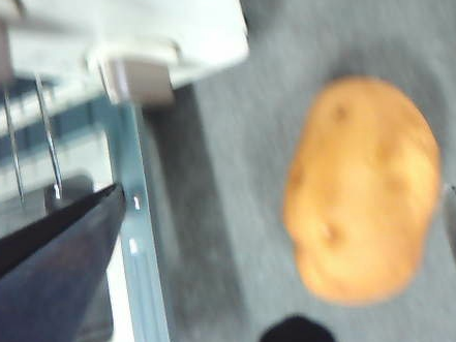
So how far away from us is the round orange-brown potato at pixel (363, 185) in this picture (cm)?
18
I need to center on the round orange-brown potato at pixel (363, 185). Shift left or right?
right
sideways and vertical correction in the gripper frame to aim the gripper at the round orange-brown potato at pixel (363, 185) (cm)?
right: 3; down: 2
